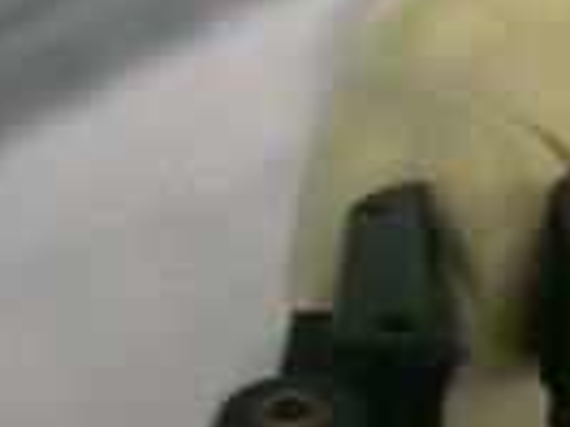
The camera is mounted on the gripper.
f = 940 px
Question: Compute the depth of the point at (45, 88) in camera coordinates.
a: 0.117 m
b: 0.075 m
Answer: a: 0.117 m

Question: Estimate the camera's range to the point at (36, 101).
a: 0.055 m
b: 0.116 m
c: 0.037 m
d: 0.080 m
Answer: b: 0.116 m

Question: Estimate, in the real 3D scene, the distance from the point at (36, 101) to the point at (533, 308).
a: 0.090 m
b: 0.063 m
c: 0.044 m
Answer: b: 0.063 m

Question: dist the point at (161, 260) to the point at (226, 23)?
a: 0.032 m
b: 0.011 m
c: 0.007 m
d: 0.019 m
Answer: a: 0.032 m

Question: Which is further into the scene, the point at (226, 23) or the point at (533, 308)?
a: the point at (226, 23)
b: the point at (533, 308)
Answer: a: the point at (226, 23)

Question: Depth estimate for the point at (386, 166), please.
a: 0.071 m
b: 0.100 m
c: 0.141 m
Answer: b: 0.100 m

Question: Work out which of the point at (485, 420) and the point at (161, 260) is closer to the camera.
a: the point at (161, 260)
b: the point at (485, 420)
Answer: b: the point at (485, 420)

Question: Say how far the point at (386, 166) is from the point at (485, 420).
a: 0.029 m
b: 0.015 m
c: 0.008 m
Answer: a: 0.029 m

